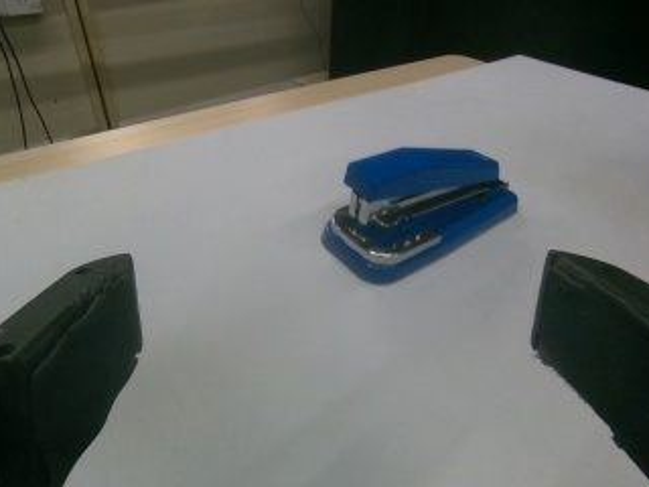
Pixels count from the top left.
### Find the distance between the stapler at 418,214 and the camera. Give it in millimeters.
I'd estimate 256 millimeters.

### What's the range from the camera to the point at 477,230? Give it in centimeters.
I'd say 28.0 centimeters.

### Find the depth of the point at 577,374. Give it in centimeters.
Its depth is about 8.6 centimeters.

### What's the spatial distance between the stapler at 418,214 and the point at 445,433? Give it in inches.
About 4.7 inches apart.

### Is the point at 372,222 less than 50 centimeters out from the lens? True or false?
true

